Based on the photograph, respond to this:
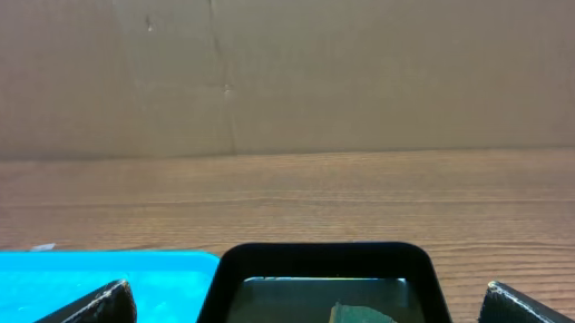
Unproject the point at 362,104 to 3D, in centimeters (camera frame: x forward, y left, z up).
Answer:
(59.6, -12.5, 9.5)

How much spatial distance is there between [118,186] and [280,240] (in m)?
0.308

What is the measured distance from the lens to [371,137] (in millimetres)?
622

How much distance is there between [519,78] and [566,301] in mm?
377

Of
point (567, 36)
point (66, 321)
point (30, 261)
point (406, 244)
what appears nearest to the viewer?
point (66, 321)

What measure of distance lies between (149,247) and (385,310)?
27.3cm

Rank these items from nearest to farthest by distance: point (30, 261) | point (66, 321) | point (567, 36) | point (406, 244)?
point (66, 321) < point (406, 244) < point (30, 261) < point (567, 36)

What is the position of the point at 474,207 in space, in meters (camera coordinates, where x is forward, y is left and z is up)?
(0.445, -0.237, -0.059)

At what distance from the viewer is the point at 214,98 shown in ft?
2.030

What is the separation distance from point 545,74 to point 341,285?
480mm

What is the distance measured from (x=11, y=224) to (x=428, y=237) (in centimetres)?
53.9

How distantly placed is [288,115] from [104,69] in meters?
0.313

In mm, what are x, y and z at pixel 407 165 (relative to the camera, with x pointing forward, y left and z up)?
(568, -191, -6)

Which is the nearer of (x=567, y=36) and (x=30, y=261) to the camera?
(x=30, y=261)

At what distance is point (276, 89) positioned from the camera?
60.0cm

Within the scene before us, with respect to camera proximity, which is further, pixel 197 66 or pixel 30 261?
pixel 197 66

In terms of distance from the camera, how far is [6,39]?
60.8 centimetres

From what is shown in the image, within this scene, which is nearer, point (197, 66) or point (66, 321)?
point (66, 321)

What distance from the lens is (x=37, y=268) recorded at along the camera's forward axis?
1.318ft

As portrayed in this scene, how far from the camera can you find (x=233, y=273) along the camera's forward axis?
34.1cm

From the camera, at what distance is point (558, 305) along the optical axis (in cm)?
29.7

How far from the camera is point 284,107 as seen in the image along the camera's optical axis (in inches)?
24.15

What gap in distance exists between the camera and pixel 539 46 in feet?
1.725
